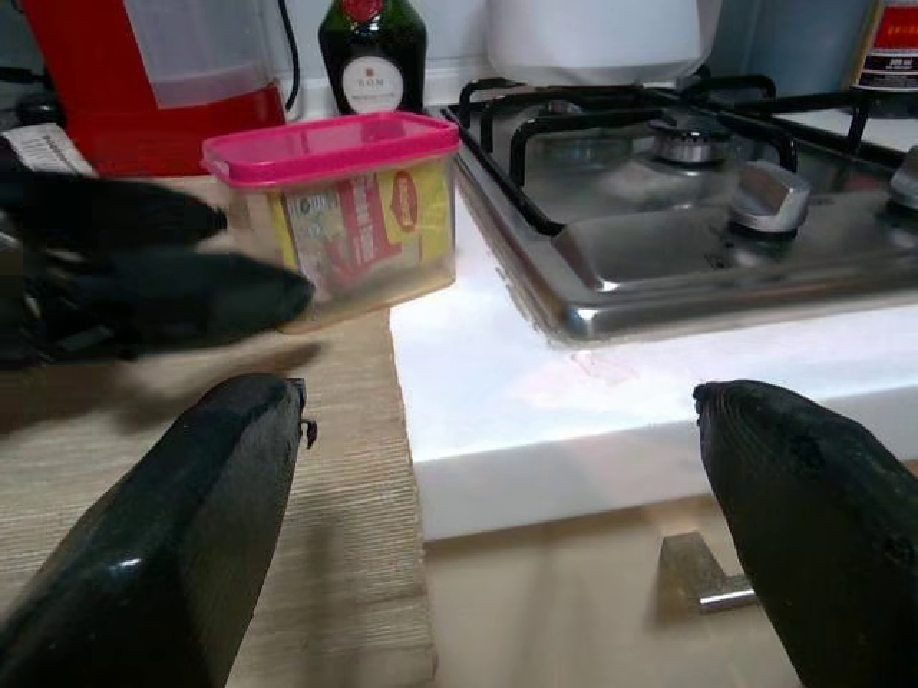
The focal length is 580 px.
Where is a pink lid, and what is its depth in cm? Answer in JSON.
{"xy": [330, 156], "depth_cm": 19.7}
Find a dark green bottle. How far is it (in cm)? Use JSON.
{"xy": [370, 39], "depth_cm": 51.3}
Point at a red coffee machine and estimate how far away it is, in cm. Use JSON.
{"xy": [154, 78], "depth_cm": 41.6}
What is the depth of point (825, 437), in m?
0.07
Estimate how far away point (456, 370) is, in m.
0.20
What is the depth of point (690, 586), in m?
0.22
